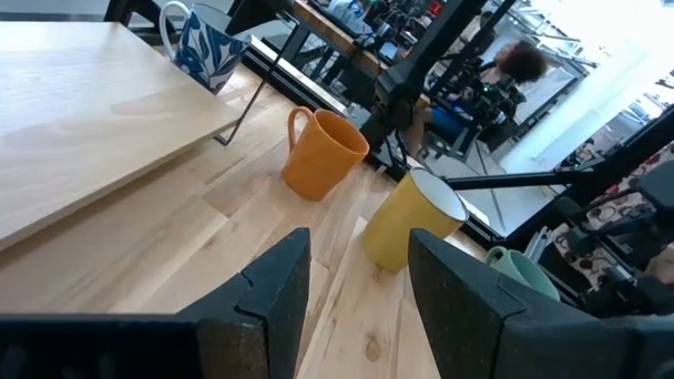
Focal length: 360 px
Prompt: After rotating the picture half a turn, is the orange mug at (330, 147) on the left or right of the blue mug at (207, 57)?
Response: left

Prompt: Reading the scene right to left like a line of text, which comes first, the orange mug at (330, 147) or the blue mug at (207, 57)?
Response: the orange mug

